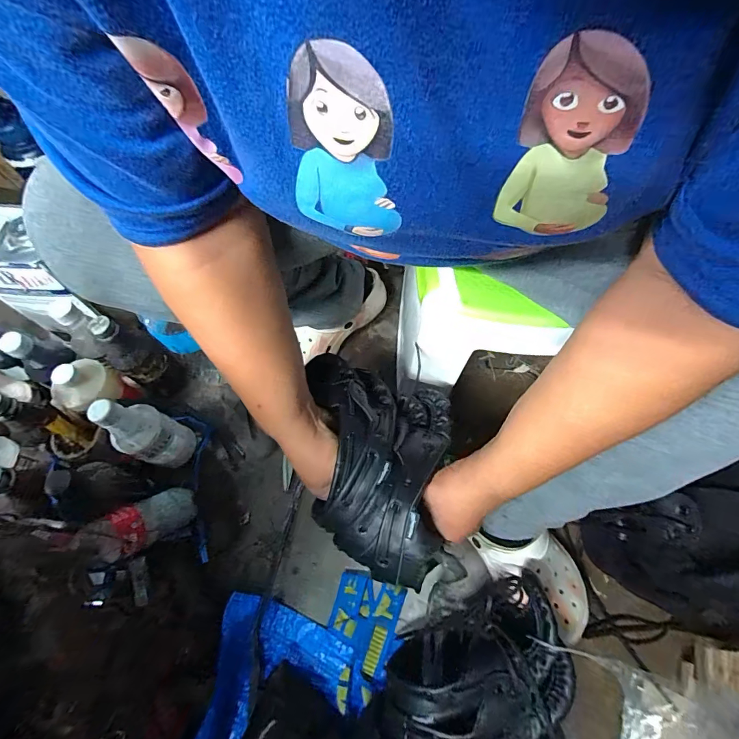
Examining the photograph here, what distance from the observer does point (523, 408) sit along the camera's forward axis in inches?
12.09

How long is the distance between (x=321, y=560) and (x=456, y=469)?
31.3 centimetres

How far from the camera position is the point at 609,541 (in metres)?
0.50

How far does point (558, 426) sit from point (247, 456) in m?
0.49

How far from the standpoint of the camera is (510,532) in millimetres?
440

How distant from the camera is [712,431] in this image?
0.28 metres

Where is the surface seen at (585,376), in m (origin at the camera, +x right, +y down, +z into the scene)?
(0.142, 0.005, 0.255)

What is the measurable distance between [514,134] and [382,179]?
0.06m

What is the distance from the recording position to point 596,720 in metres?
0.47

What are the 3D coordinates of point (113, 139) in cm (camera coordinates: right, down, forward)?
(-11.7, -10.5, 17.7)

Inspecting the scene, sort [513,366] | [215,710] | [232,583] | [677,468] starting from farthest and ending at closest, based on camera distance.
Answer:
[513,366], [232,583], [215,710], [677,468]

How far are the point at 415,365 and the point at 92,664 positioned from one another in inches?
20.07

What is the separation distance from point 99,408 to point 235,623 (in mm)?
315

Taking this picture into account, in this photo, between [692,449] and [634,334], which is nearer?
[634,334]

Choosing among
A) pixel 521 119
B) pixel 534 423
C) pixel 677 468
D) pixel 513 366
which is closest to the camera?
pixel 521 119

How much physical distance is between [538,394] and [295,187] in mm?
223

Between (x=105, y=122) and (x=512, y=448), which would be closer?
(x=105, y=122)

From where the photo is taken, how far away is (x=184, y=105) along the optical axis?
0.17 metres

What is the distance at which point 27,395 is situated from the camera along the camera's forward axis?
0.65 metres

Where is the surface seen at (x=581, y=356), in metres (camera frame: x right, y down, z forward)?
(0.142, -0.009, 0.261)

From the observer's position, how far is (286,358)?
1.091ft

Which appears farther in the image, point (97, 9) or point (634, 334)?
point (634, 334)

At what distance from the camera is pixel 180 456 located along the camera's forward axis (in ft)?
1.94
